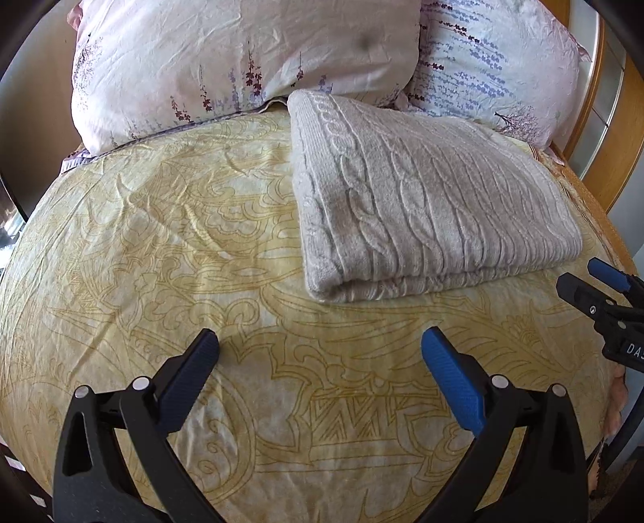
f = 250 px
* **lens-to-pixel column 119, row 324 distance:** 10.9 centimeters.
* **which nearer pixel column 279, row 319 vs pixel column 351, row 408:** Pixel column 351, row 408.
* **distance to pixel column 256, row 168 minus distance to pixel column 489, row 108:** -8.8 centimeters.
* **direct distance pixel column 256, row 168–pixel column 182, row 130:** 16.8 centimeters.
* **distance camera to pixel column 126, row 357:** 9.9 centimeters.
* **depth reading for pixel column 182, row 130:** 25.9 centimeters.
